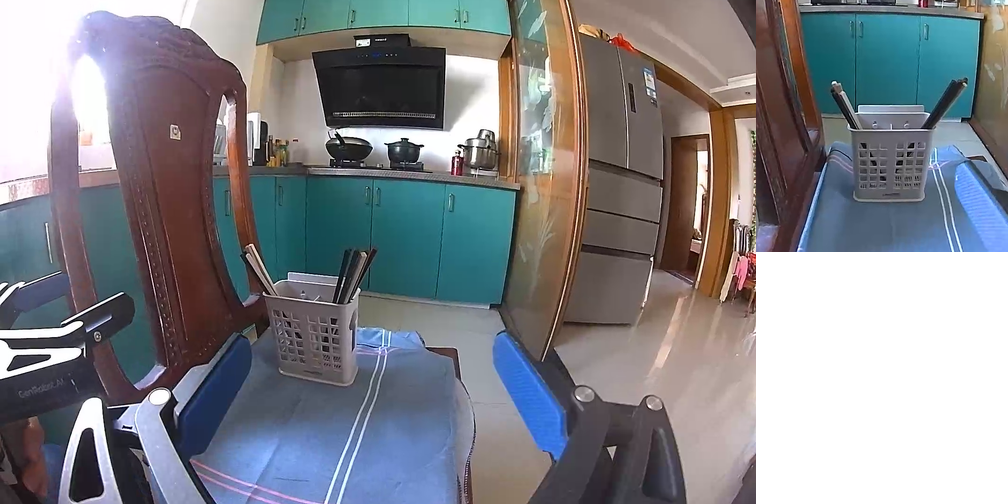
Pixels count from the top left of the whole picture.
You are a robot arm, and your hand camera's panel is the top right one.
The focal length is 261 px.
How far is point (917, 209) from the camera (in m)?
0.42
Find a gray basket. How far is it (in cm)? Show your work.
Pixel: (892, 163)
Edge pixels: (853, 153), (930, 153)
Apparent size = 930 - 853 = 77 px
True size ~ 12.8 cm
Distance from the camera = focal length * true size / apparent size = 261 * 12.8 / 77 = 43.4 cm
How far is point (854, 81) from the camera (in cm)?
176.2
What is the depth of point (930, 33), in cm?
160.7
